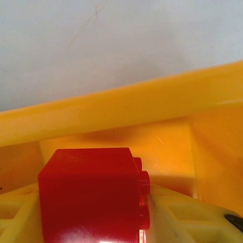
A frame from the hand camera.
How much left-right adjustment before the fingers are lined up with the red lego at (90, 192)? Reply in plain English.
Roughly 0.3 centimeters to the left for the red lego at (90, 192).
